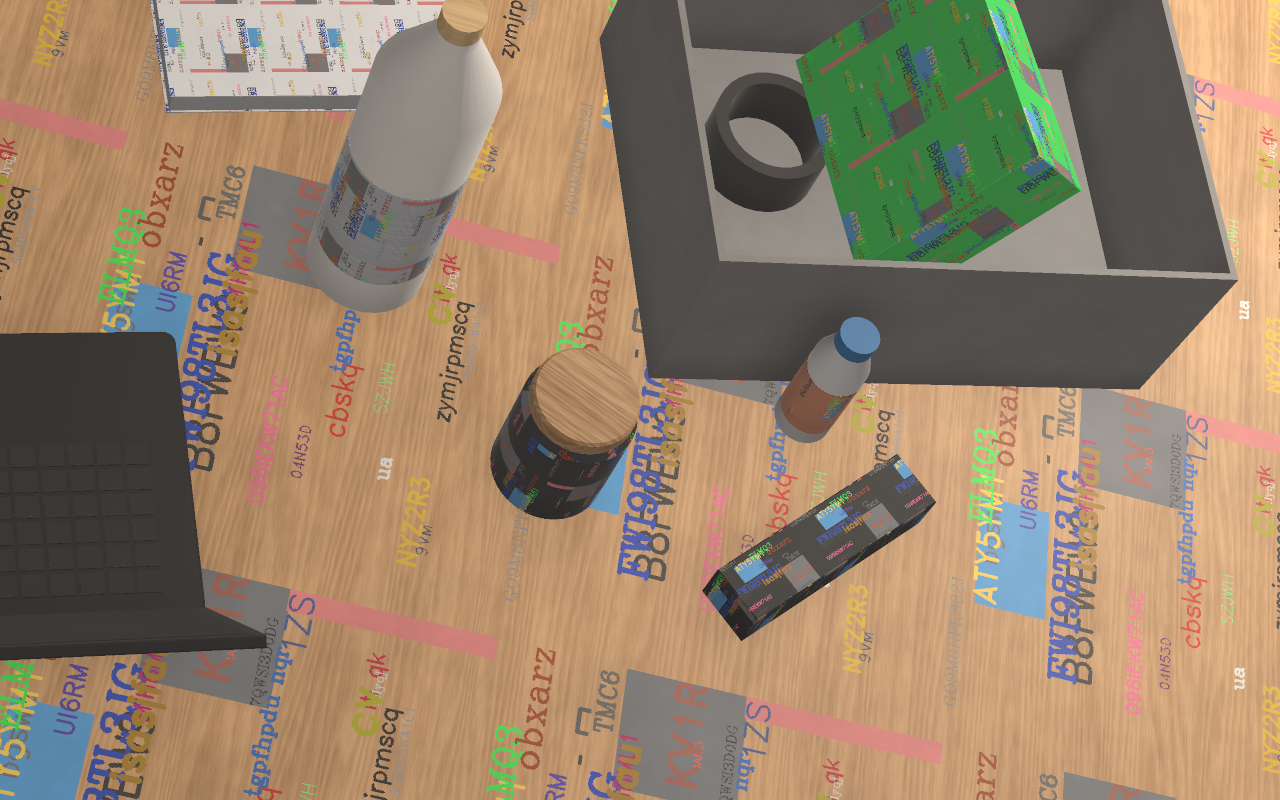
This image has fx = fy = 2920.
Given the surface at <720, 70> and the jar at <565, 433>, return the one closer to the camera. The jar at <565, 433>, by the look of it.
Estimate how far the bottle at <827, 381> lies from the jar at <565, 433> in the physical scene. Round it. Around 0.2 metres.
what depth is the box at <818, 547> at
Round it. Roughly 2.1 metres.
